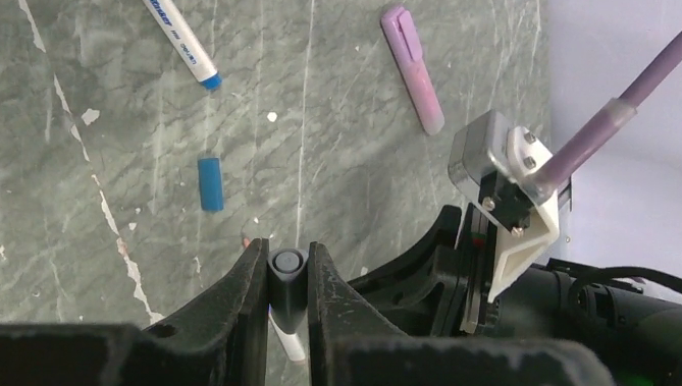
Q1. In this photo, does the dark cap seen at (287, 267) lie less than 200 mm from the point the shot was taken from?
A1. Yes.

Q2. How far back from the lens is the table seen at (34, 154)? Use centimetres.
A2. 19.1 cm.

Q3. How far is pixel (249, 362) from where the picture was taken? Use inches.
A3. 3.2 in.

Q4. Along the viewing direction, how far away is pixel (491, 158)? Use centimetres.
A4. 18.2 cm.

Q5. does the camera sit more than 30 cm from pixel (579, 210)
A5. Yes.

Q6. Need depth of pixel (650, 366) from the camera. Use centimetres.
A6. 18.0 cm.

